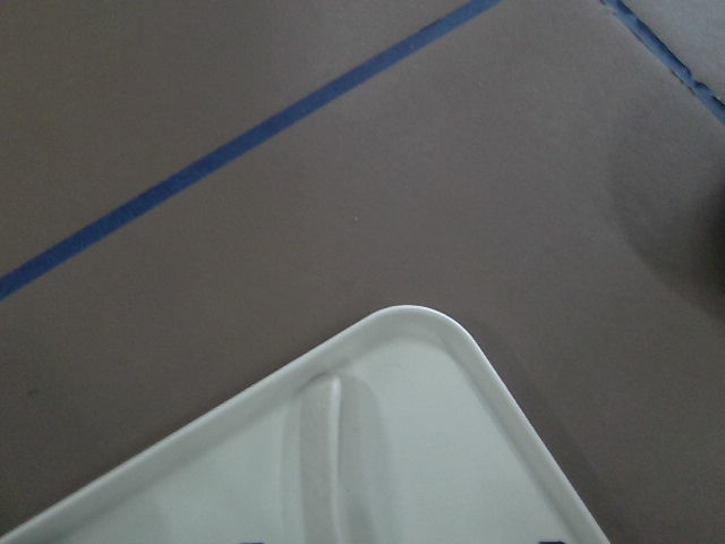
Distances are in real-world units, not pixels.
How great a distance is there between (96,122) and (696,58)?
32.3 cm

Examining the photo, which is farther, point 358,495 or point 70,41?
point 70,41

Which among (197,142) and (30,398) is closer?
(30,398)

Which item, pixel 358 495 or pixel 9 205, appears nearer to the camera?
pixel 358 495

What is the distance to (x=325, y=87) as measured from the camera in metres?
0.278

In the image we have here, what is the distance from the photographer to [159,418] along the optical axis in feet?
0.749

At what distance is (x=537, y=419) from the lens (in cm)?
23.1

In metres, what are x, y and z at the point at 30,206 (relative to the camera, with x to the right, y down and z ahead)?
(-0.162, -0.033, 0.255)

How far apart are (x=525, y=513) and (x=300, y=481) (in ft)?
0.309

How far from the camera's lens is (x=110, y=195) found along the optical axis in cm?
25.8

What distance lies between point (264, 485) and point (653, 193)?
23.1 centimetres

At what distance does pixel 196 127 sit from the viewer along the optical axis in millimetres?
270

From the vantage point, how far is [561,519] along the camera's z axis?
218 millimetres

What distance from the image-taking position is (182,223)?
0.255 m

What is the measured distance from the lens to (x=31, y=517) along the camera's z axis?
216 mm

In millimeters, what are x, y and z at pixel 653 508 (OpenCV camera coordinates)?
(122, 98, 221)

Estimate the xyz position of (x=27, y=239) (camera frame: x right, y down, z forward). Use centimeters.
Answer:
(-16.0, -1.7, 25.0)

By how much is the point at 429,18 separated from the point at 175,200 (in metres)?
0.170

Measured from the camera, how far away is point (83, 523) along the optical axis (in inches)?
8.40

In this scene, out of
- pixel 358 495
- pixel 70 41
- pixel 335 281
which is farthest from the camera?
pixel 70 41

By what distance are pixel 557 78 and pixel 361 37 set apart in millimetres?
108

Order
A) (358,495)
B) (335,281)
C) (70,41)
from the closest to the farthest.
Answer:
(358,495) < (335,281) < (70,41)

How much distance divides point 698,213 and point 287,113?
21.3 centimetres
